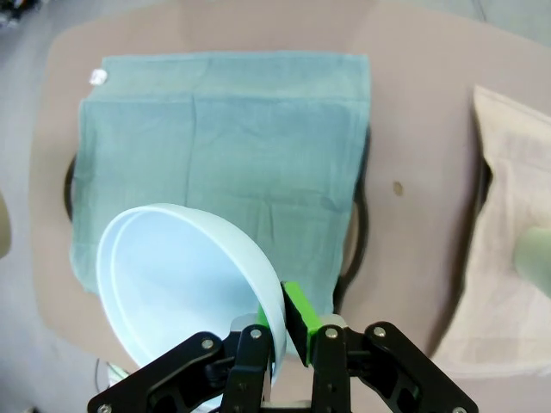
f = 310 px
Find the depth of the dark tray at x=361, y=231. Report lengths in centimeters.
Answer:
Estimated at 34.4 cm.
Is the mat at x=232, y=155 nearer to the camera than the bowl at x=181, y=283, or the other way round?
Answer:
The bowl, by the look of it.
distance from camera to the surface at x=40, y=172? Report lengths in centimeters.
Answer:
It's 44.1 cm away.
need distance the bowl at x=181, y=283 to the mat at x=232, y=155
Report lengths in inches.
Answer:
I'd say 8.9 in.
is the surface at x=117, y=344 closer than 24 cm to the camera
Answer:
No
